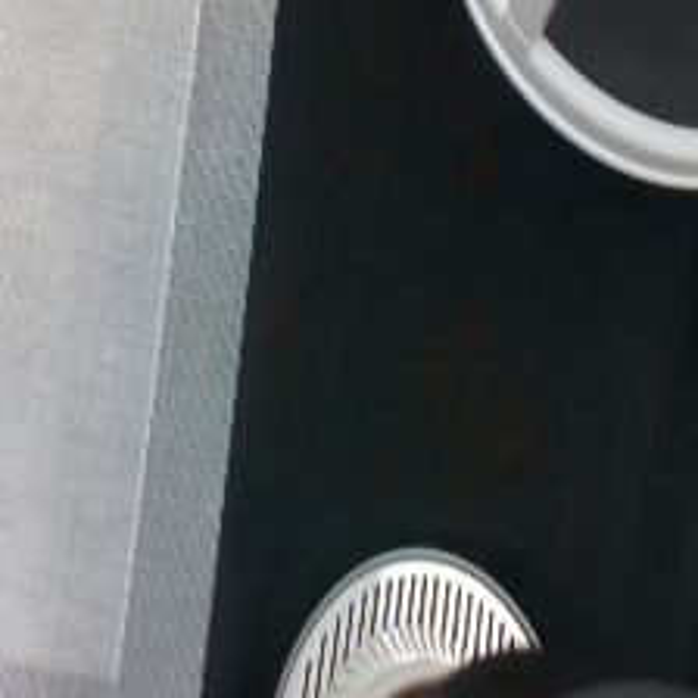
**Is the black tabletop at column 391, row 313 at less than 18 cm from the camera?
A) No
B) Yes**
A)

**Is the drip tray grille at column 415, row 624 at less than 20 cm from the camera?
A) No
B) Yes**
A)

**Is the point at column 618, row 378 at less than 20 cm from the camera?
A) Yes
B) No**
B)

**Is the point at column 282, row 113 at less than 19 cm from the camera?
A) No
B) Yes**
A)

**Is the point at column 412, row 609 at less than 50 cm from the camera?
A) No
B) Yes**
B)

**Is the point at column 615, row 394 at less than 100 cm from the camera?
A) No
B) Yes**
B)

